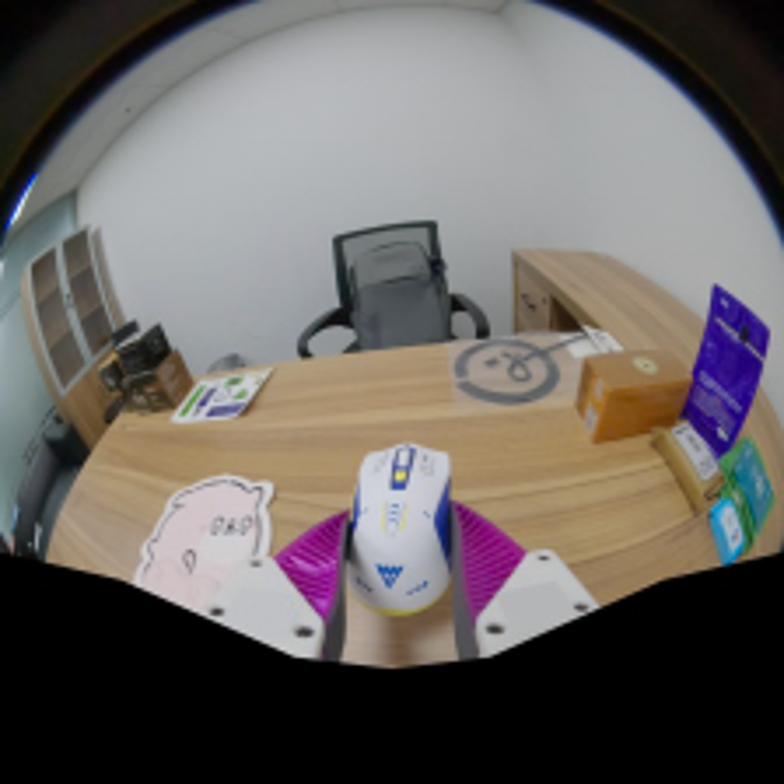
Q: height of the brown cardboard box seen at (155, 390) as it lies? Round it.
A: About 9 centimetres
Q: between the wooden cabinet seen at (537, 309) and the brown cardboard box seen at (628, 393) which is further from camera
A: The wooden cabinet
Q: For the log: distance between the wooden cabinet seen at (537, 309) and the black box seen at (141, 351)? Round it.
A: About 109 centimetres
